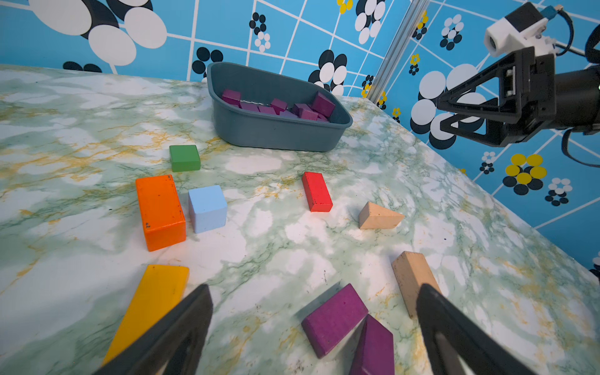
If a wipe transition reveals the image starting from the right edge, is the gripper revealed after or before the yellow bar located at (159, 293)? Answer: before
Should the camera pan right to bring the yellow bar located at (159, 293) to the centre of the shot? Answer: no
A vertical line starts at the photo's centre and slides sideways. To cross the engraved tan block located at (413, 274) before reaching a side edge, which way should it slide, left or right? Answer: right
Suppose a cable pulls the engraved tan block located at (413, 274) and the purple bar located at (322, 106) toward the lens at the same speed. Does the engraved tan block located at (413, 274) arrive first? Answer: yes
